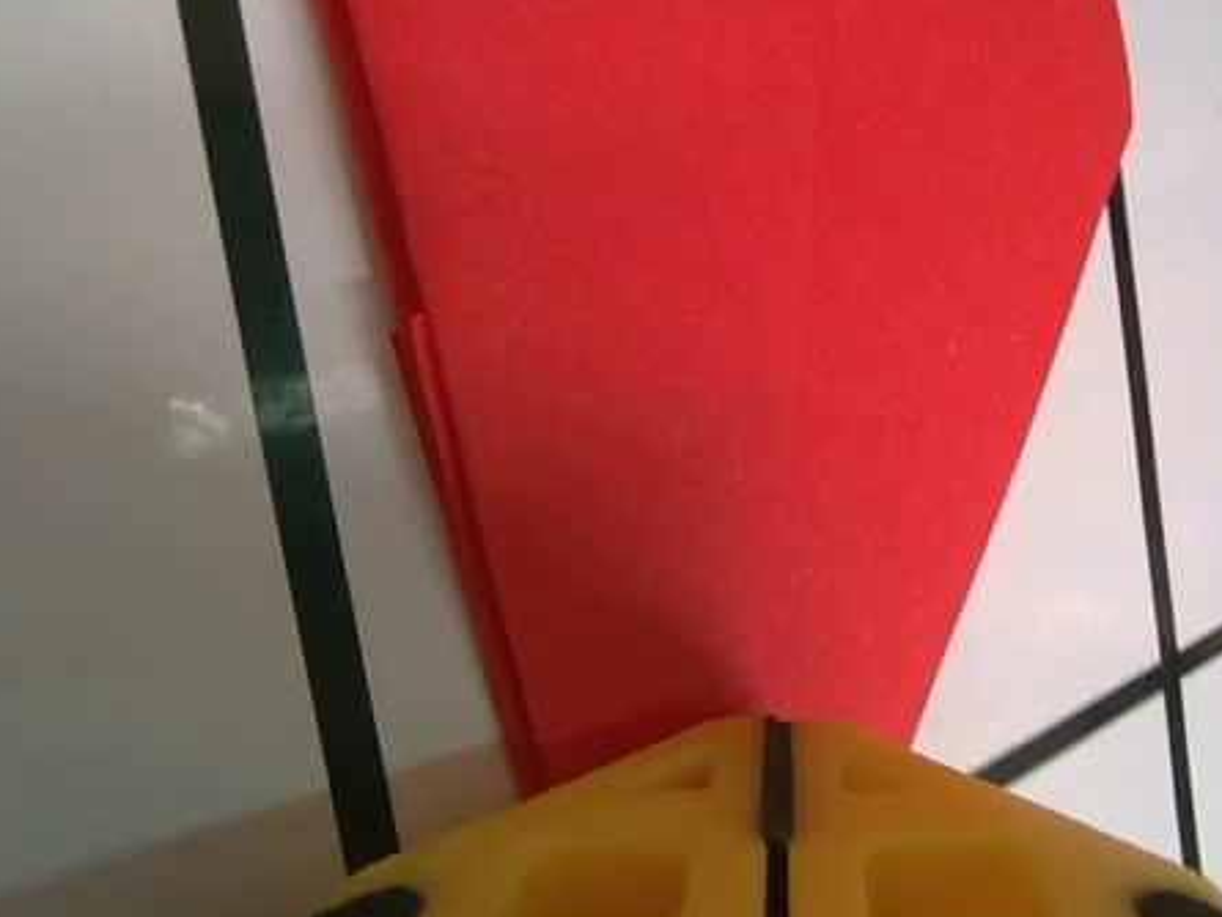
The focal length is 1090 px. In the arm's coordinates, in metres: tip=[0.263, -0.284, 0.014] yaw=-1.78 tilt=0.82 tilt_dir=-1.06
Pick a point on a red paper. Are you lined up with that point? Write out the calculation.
Red paper: at (715, 179)
Spot straight below the gripper: (731, 753)
Offset right in the image ≈ -0.006 m
Offset up in the image ≈ 0.052 m
Image right, in the arm's axes = (cos(yaw), sin(yaw)) = (cos(-1.78), sin(-1.78)) = (-0.208, -0.978)
Image up, in the arm's axes = (-sin(yaw), cos(yaw)) = (0.978, -0.208)
Move = offset right · image right + offset up · image up = -0.006 · (-0.208, -0.978) + 0.052 · (0.978, -0.208) = (0.052, -0.005) m
Target = tip + move = (0.263, -0.284) + (0.052, -0.005) = (0.315, -0.289) m
Distance to move = √(0.052² + (-0.005)²) = 0.052 m
Lined up (within 0.02 m)? 0.052 ≥ 0.02, so no
